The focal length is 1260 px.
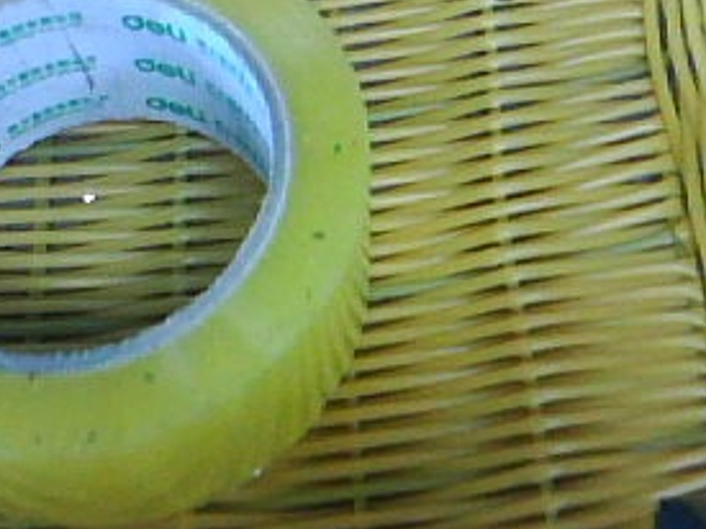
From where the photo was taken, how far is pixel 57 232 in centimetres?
27.1

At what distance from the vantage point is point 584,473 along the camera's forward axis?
9.33 inches

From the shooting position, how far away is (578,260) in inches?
10.07

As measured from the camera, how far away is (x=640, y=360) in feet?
0.80

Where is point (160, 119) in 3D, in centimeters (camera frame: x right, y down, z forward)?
(-4.3, -3.2, 28.0)

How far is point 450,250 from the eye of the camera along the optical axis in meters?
0.26

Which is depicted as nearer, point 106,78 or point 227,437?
point 227,437

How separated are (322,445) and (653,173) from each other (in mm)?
89

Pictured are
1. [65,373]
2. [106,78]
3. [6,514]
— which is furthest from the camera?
[106,78]

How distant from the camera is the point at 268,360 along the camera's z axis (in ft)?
0.69

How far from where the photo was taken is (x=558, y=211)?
0.26 meters

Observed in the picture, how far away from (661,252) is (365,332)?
6.1cm

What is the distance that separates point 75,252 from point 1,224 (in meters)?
0.02

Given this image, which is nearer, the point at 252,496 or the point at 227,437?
the point at 227,437

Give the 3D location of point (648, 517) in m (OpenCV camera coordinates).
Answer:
(0.053, 0.046, 0.231)

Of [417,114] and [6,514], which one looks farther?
[417,114]

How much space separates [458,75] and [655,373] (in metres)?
0.08

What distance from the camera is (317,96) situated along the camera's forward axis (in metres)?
0.24

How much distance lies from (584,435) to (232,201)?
90 mm

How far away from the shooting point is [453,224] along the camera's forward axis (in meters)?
0.26

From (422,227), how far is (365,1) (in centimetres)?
6.1

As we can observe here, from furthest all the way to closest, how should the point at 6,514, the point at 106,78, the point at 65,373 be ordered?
the point at 106,78
the point at 6,514
the point at 65,373

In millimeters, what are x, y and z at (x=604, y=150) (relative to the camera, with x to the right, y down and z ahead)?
(53, -24, 267)
